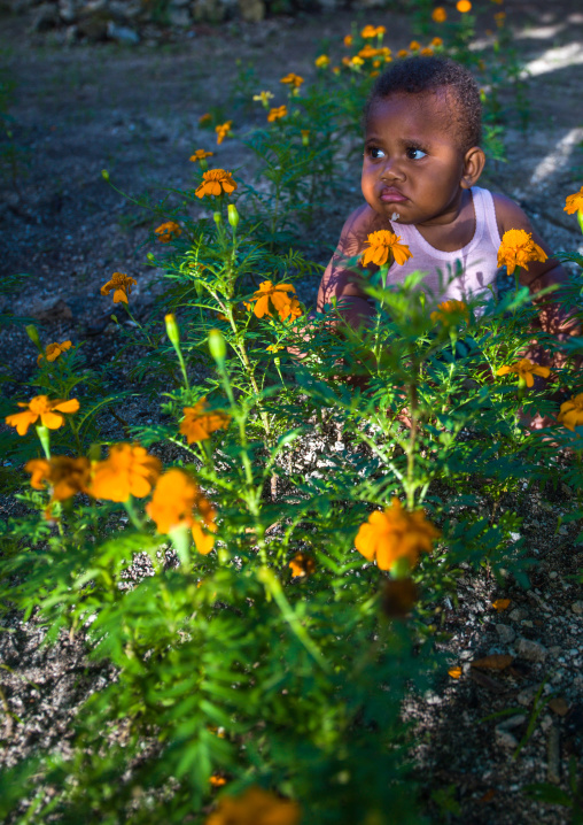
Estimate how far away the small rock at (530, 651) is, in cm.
81.2
